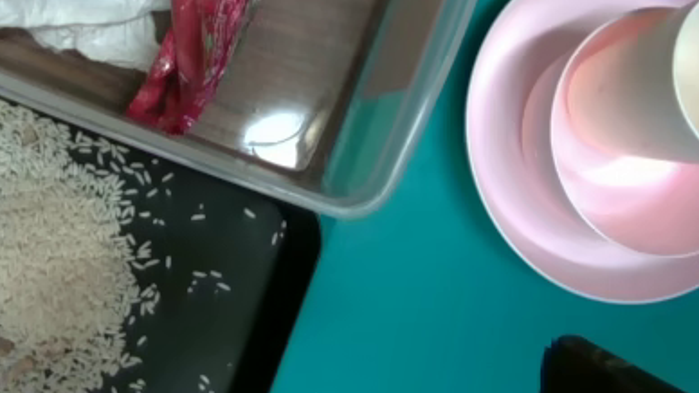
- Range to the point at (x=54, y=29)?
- 0.254m.
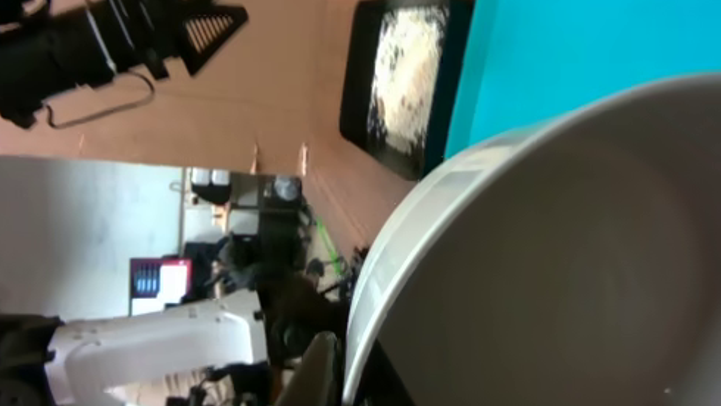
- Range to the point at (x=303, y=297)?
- 0.501m.
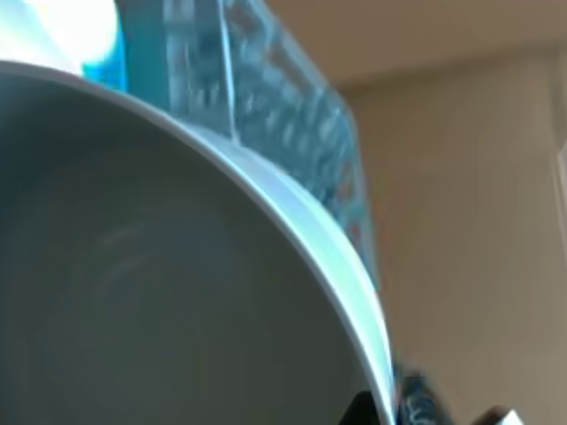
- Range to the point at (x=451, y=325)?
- 1.031m.
